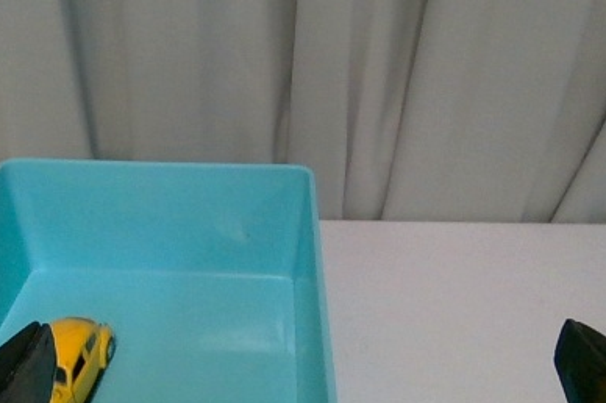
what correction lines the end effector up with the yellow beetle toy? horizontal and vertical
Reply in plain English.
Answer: Lining up the fingers on the yellow beetle toy means moving them 0.105 m to the left and 0.206 m down.
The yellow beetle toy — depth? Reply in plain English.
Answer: The distance from the camera to the yellow beetle toy is 0.365 m.
